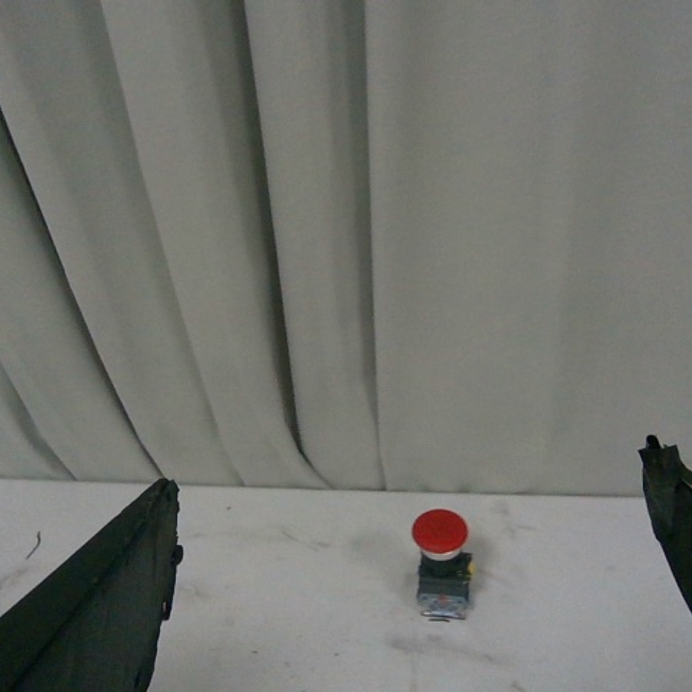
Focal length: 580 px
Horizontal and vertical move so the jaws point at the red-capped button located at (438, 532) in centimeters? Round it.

right: 6; down: 23

